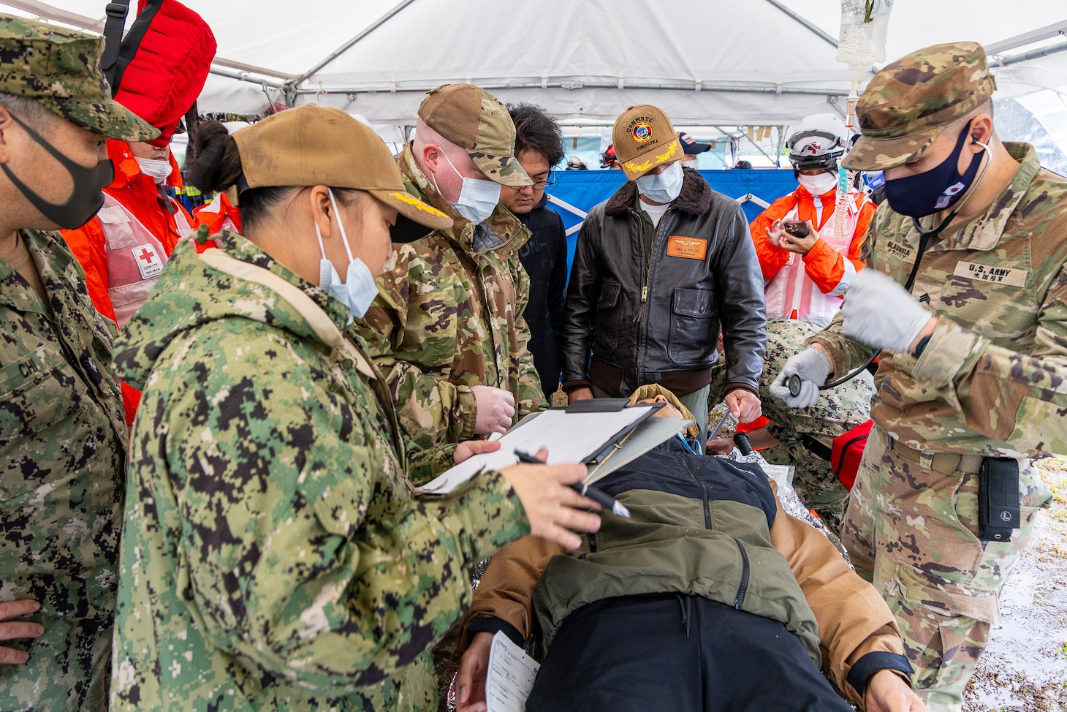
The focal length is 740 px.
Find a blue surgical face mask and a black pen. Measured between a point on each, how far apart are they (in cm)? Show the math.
Blue surgical face mask: pixel (353, 278), depth ≈ 75.1 cm
Black pen: pixel (582, 489), depth ≈ 70.8 cm
Difference in the image plane ≈ 31.0 cm
Depth difference = 75.1 − 70.8 = 4.3 cm
Straight-line distance = √(difference in the image plane² + depth difference²) = √(31.0² + 4.3²) = 31.3 cm
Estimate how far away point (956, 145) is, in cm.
107.3
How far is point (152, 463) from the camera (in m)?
0.61
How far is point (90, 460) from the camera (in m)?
0.87
